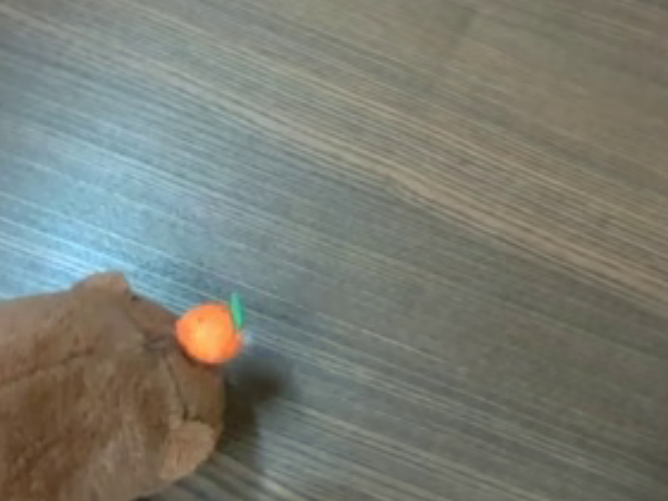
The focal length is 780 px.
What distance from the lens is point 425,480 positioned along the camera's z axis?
0.919 feet

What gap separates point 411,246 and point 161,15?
0.503ft

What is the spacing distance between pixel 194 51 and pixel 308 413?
165 millimetres

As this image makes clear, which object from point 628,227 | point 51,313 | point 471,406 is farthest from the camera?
point 628,227

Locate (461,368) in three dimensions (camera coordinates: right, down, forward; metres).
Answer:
(0.049, 0.045, 0.294)

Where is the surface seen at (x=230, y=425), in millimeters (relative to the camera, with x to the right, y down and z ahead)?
(-38, 65, 286)

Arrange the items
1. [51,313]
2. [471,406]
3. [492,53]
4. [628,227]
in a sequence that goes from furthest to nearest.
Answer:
[492,53], [628,227], [471,406], [51,313]

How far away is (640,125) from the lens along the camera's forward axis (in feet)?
1.087

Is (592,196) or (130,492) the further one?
(592,196)

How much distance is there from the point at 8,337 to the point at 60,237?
0.097 m

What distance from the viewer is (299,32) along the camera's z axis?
344mm

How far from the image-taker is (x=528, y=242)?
0.312m

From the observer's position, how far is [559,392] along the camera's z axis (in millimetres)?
292

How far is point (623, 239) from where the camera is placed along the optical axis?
0.313m

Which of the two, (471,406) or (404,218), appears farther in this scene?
(404,218)

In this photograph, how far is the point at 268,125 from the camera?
32.8 cm

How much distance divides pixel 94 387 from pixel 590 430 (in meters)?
0.179

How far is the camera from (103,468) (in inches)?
8.70

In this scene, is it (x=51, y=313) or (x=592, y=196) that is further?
(x=592, y=196)

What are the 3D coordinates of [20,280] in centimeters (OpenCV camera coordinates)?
(-12.2, 1.2, 30.3)

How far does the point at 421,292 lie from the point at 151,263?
0.106 m

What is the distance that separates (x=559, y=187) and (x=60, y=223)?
0.668 feet

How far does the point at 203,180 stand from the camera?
0.319 meters
